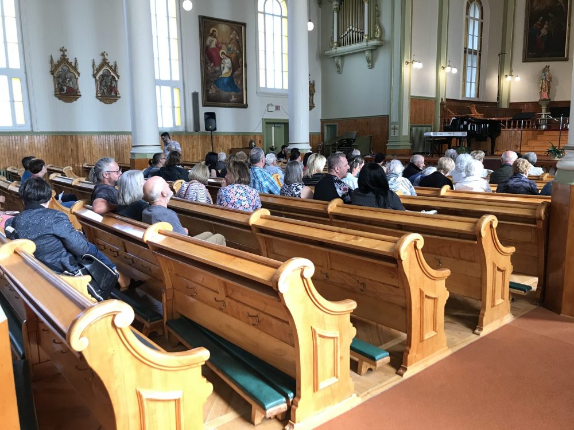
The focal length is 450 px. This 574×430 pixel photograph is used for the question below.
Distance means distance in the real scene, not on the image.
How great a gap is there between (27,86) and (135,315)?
11.4 m

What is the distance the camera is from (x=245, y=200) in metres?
4.18

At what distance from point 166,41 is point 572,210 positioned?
43.6 feet

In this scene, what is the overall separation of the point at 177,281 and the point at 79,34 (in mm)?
12219

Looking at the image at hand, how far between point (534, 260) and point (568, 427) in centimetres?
174

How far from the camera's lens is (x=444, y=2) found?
1524 centimetres

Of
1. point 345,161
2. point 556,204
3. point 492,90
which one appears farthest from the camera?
point 492,90

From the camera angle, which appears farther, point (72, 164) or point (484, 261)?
point (72, 164)

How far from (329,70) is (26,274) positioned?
16.3 m

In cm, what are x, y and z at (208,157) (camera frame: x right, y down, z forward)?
(-149, -108, 855)

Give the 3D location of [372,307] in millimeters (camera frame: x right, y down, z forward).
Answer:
(522, 564, 2775)

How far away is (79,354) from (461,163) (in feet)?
16.9

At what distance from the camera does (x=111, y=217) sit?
3.51 meters

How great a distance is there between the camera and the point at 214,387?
7.91 feet

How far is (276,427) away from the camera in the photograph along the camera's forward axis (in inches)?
81.6

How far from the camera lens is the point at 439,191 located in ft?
15.5

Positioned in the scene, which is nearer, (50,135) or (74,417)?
(74,417)

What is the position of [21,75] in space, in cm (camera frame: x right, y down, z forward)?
(-687, -360, 1173)

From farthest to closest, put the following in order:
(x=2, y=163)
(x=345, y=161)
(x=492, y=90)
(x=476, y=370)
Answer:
(x=492, y=90), (x=2, y=163), (x=345, y=161), (x=476, y=370)

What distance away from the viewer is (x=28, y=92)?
11867 mm

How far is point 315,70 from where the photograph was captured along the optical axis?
17.2 metres

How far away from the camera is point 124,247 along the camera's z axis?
11.5 feet

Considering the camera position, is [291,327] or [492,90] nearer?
[291,327]
